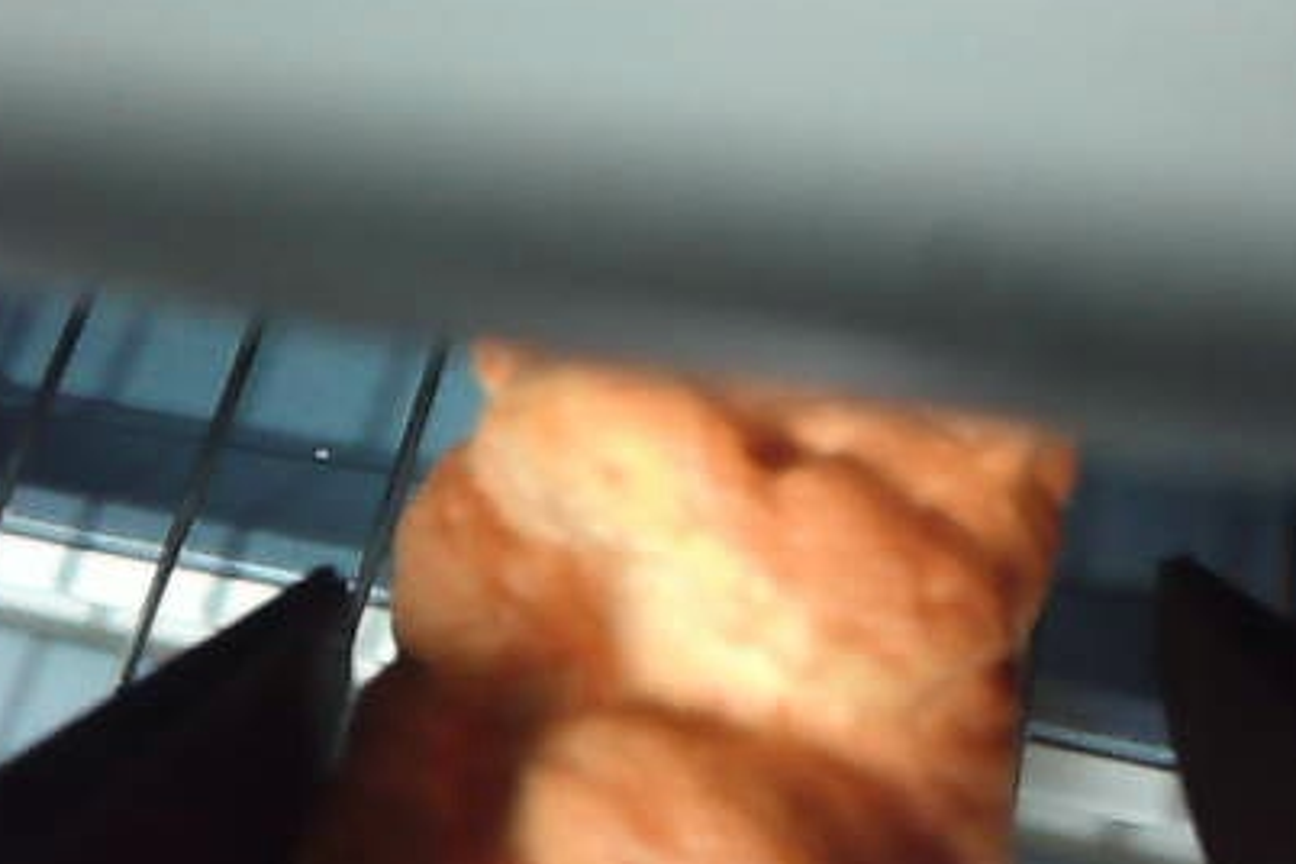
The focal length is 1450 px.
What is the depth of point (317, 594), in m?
0.115
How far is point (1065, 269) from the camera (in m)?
0.104
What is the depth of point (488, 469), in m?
0.095
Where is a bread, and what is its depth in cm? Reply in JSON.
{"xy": [672, 785], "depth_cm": 8.6}
